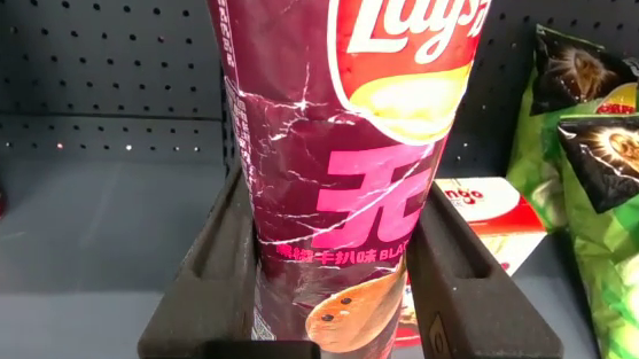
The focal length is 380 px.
[INFO] closest to lens, point (147, 123) or point (367, 207): point (367, 207)
[INFO] range to point (606, 83) (centimeters): 35.5
[INFO] point (591, 182) depth beyond point (408, 172) (centimeters): 24.6
[INFO] point (356, 43) vs point (182, 13) farther: point (182, 13)
[INFO] distance between point (356, 43) and point (408, 172) (centimeters): 3.0
